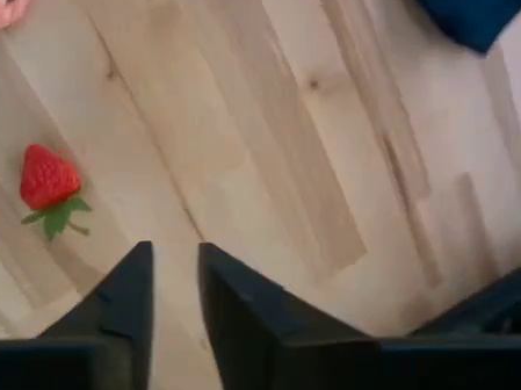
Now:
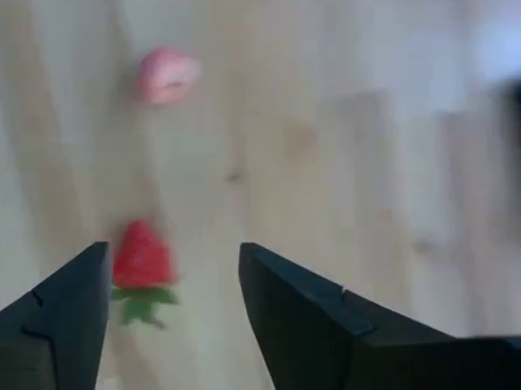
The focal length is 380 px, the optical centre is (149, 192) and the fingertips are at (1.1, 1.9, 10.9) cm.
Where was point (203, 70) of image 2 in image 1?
out of view
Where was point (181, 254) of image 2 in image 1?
[83, 162]
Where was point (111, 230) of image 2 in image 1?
[12, 161]
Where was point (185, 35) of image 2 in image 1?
out of view
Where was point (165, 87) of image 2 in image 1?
[4, 7]
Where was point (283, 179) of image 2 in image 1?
[158, 62]
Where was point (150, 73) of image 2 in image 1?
out of view
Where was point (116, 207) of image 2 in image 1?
[10, 138]
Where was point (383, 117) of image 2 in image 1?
out of view
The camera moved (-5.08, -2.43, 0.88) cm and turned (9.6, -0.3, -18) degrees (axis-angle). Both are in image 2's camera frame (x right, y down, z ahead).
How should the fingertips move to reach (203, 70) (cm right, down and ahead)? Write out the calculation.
Match in image 1: out of view, so can't triangulate
Depth ≈ 19.9 cm
Right of the camera = (x - centre x) · depth / focal length = (203 - 149) · 19.9 / 380 = 2.8 cm
Down from the camera = (y - centre y) · depth / focal length = (70 - 192) · 19.9 / 380 = -6.4 cm
From the fingertips = (right, down, depth) - fingertips = (2.8, -6.4, 19.9) - (1.1, 1.9, 10.9) = (1.7, -8.3, 9.0) cm
Between the fingers? no
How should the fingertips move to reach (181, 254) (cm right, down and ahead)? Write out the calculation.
Match in image 1: (83, 162)
Lens distortion: small
Without the rotation = (83, 162) rotated by (-9.6, 0.3, 18) degrees = (88, 206)
Parallax in x = 88 - 181 = -93 px
Pixels from centre = 88 - 149 = -61 px
Depth = (focal length · move right - pixels from centre · move ahead) / parallax = (380 · (-5.08) - (-61) · 0.88) / (-93) = (-1930.4 - (-53.68)) / (-93) = -1876.72 / (-93) = 20.2 cm
Right of the camera = (x - centre x) · depth / focal length = (181 - 149) · 20.2 / 380 = 1.7 cm
Down from the camera = (y - centre y) · depth / focal length = (254 - 192) · 20.2 / 380 = 3.3 cm
From the fingertips = (right, down, depth) - fingertips = (1.7, 3.3, 20.2) - (1.1, 1.9, 10.9) = (0.6, 1.4, 9.3) cm
Between the fingers? no
